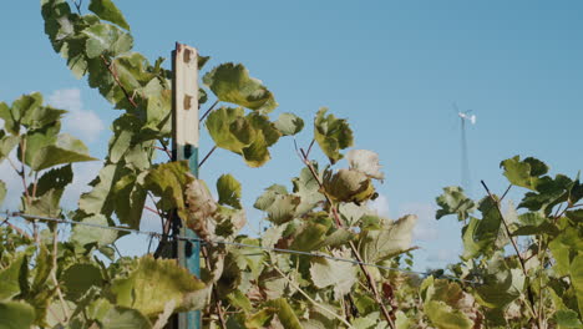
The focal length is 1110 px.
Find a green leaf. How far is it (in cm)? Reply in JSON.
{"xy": [157, 287], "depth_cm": 159.3}
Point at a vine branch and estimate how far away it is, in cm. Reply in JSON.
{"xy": [54, 274], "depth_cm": 159.9}
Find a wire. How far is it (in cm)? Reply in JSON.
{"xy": [226, 242], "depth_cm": 185.4}
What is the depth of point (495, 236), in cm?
264.1
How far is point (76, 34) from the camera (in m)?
2.102
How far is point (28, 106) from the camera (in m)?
1.685
